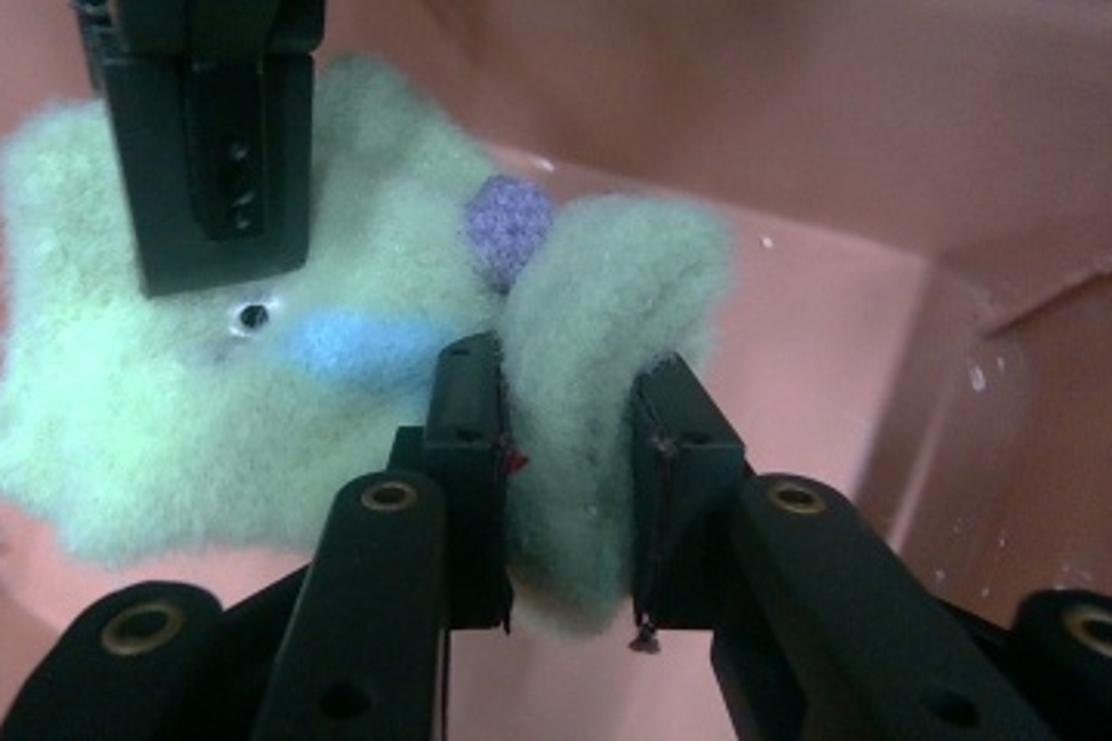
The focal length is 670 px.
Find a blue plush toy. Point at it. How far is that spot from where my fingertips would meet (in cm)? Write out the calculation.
Where the fingertips would meet: pixel (548, 415), depth ≈ 11.4 cm
Blue plush toy: pixel (189, 412), depth ≈ 8.4 cm
Forward = object depth − fingertip depth = 8.4 − 11.4 = -3.0 cm
Right of the fingertips ≈ -4.7 cm
Down from the fingertips ≈ -0.2 cm
Total distance = √(forward² + right² + down²) = √((-3.0)² + (-4.7)² + (-0.2)²) = 5.6 cm
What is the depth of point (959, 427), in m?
0.136
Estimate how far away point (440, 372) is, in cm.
8.7
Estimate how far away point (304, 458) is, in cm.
8.5
